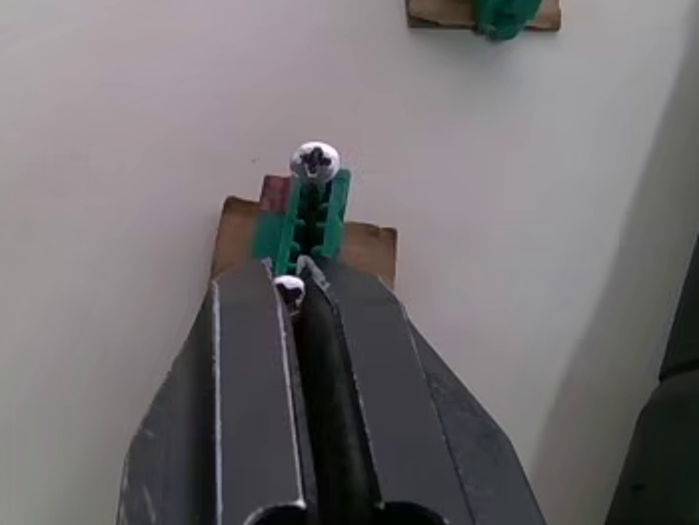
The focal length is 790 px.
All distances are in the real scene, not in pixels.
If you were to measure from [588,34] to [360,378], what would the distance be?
0.103m

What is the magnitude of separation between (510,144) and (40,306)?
81 mm

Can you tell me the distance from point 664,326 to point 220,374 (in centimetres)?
8.2

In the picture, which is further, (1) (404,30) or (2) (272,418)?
(1) (404,30)

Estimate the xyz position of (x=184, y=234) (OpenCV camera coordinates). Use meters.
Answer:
(-0.026, -0.004, 0.120)

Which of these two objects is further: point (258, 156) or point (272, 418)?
point (258, 156)

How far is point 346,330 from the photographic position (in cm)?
7.6

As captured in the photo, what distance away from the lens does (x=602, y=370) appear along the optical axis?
12.2 cm

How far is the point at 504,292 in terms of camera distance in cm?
12.5

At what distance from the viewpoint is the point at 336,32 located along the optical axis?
14.2 cm

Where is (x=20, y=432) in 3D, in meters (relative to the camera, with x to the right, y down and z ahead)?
(-0.046, 0.024, 0.105)

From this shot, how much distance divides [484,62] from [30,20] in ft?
0.269

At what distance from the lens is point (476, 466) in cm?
6.7

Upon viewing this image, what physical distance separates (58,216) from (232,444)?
69 millimetres

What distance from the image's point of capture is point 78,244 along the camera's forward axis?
0.384 feet

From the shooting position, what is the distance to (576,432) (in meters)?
0.118

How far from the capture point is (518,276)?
0.127m

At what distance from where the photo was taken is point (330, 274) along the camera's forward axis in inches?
3.72

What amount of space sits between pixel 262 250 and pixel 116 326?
2.5 centimetres

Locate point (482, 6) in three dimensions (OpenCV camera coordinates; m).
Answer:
(0.023, -0.045, 0.140)
